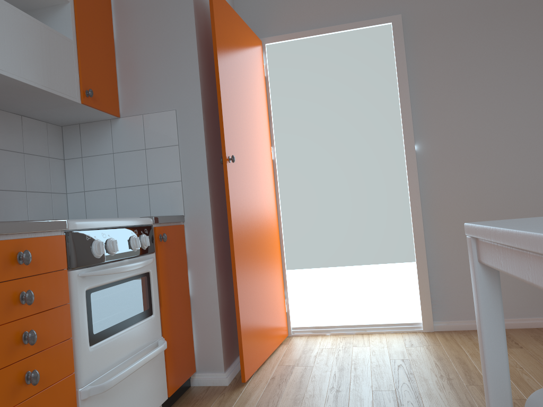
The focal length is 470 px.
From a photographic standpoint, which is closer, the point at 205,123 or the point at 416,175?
the point at 205,123

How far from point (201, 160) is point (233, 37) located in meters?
0.78

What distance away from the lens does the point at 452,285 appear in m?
2.99

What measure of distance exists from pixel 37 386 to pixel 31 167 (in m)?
1.35

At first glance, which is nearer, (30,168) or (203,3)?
(30,168)

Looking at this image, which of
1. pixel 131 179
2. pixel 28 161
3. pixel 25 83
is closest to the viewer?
pixel 25 83

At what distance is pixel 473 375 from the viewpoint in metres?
2.18

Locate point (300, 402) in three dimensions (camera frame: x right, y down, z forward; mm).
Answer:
(189, 888, 2041)

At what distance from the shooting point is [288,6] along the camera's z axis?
10.7 feet

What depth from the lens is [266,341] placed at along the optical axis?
106 inches

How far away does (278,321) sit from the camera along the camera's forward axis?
9.72 feet

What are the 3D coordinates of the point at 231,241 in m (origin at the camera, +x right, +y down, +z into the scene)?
(-0.13, 0.22, 2.35)

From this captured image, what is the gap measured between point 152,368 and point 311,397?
2.33 feet

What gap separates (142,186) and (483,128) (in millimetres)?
2124

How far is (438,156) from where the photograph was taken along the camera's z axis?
302 centimetres

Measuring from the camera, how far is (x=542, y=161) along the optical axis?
9.48ft

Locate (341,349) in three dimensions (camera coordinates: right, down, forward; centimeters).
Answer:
(49, 89, 277)

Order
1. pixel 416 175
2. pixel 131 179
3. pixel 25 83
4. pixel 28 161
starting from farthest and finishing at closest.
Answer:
pixel 416 175
pixel 131 179
pixel 28 161
pixel 25 83

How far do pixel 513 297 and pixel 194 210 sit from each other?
6.72 ft

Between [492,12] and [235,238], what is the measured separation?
7.18 ft

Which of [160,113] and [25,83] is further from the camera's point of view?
[160,113]

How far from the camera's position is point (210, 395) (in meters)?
2.23

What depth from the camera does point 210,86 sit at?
2595 mm
